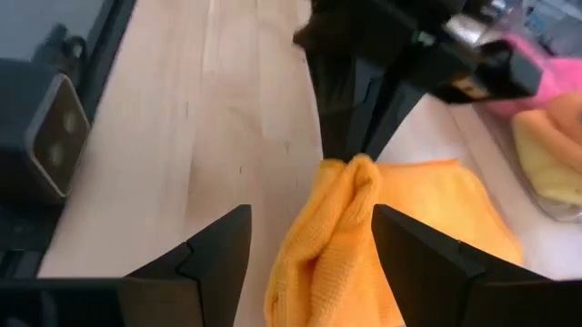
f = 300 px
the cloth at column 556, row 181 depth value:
0.29 metres
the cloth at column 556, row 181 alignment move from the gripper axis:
0.25 metres to the right; 0.06 metres down
